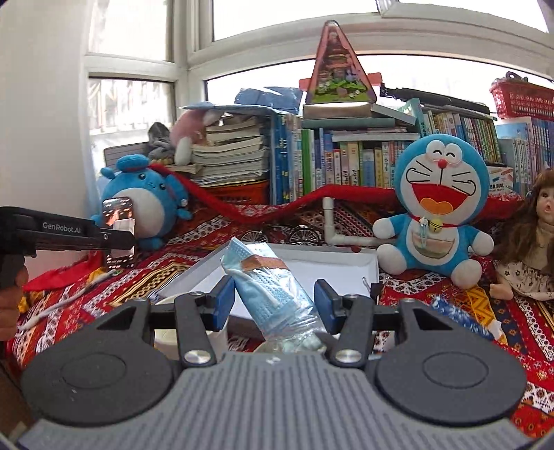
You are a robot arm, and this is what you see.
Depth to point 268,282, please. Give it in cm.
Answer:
The depth is 14.4 centimetres.
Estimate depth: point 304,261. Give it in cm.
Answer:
Approximately 48.8 centimetres.
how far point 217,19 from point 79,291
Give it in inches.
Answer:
Somewhere around 40.7 inches.
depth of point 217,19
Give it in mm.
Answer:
That's 780 millimetres.
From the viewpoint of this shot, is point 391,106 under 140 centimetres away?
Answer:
yes
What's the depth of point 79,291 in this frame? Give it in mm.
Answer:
Maybe 389 millimetres.
